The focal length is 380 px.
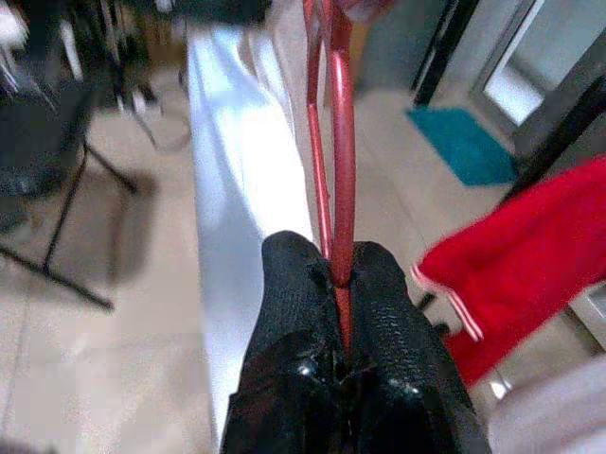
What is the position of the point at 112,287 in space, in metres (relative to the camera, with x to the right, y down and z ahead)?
(-0.474, 0.155, 0.952)

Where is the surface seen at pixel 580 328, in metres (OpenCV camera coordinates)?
(0.778, 0.286, 1.042)

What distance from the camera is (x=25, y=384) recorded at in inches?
31.49

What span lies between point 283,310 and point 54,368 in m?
0.971

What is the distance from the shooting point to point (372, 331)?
64mm

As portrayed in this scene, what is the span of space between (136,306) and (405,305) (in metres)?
0.964

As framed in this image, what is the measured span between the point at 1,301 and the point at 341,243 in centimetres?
111.3

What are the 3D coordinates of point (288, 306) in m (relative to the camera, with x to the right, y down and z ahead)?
(-0.002, 0.015, 0.067)

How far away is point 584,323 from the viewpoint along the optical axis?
1025 mm

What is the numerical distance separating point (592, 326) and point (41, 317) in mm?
1390

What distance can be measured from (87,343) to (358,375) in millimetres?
967

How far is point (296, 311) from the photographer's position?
2.61 inches

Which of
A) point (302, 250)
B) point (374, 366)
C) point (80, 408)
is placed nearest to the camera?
point (374, 366)

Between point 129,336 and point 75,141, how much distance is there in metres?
0.446

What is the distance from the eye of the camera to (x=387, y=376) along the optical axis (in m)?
0.057

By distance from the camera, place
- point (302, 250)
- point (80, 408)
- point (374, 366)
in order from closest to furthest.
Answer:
point (374, 366) < point (302, 250) < point (80, 408)

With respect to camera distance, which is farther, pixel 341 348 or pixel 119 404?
pixel 119 404

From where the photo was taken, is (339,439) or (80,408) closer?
(339,439)

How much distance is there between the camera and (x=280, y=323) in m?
0.065

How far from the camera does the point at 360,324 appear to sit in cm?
6.6

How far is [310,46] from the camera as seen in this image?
5.51 inches

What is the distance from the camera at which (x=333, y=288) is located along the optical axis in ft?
0.257

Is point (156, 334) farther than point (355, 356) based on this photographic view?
Yes
